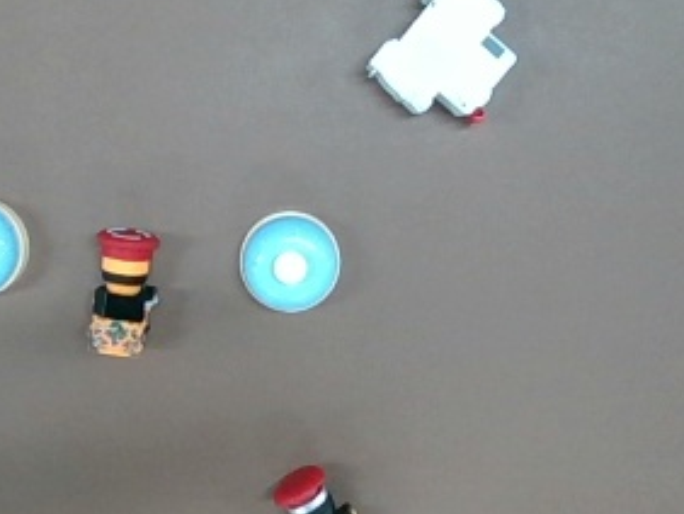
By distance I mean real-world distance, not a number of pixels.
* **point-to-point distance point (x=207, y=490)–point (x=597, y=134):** 13.6 inches
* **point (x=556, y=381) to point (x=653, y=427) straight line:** 2.9 inches
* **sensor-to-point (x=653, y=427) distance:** 24.9 inches
